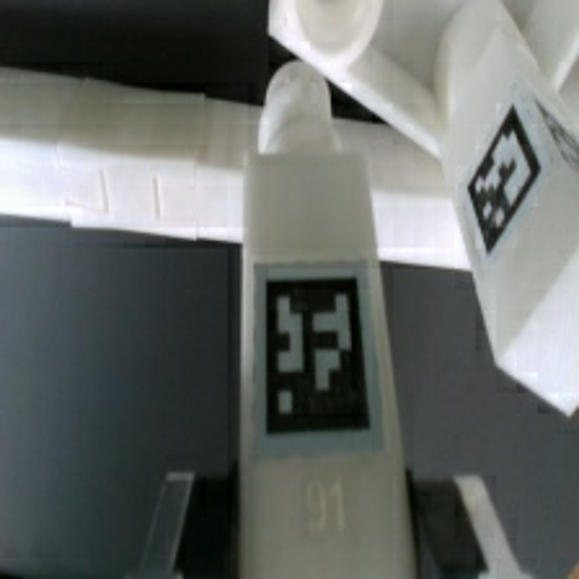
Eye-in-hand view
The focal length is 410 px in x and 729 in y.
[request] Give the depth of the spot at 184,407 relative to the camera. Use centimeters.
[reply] 25.9 centimeters.
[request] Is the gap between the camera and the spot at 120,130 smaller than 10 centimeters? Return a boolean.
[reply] False
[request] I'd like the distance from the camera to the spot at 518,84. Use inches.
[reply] 5.0 inches.
